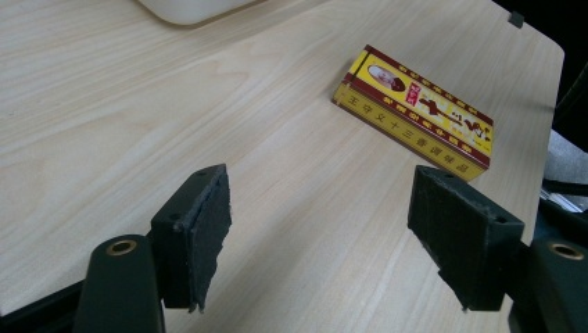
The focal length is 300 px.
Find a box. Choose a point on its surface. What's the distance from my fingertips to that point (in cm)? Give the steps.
Where the fingertips would meet: at (319, 186), depth ≈ 11.4 cm
Box: at (384, 93), depth ≈ 21.6 cm
Forward = object depth − fingertip depth = 21.6 − 11.4 = 10.2 cm
Right of the fingertips ≈ 5.6 cm
Down from the fingertips ≈ -6.0 cm
Distance = √(forward² + right² + down²) = √(10.2² + 5.6² + (-6.0)²) = 13.1 cm
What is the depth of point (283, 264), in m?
0.155
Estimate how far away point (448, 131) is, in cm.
21.2
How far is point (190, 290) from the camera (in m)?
0.069
